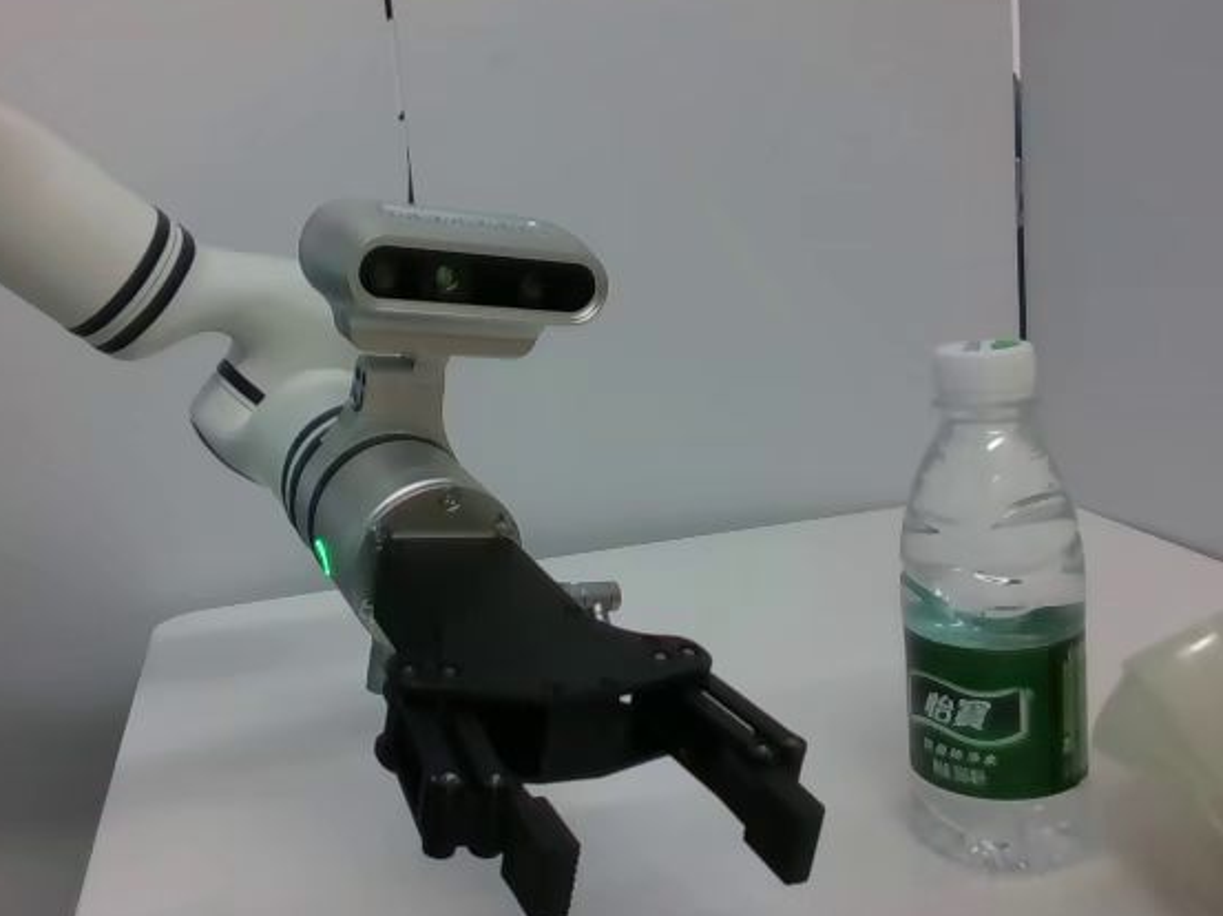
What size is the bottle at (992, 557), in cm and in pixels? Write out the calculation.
True size ≈ 18.1 cm
Opposite edges: (990, 341), (997, 870)
Size in the image = √((997 - 990)² + (870 - 341)²) = 529 px
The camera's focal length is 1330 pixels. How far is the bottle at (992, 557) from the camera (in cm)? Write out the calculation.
Depth = focal length × true size / size in the image = 1330 × 18.1 / 529 = 45.5 cm
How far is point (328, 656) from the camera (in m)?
0.738
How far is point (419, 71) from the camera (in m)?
0.826
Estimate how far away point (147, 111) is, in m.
0.805
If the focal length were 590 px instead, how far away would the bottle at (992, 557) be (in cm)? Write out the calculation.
Depth = focal length × true size / size in the image = 590 × 18.1 / 529 = 20.2 cm
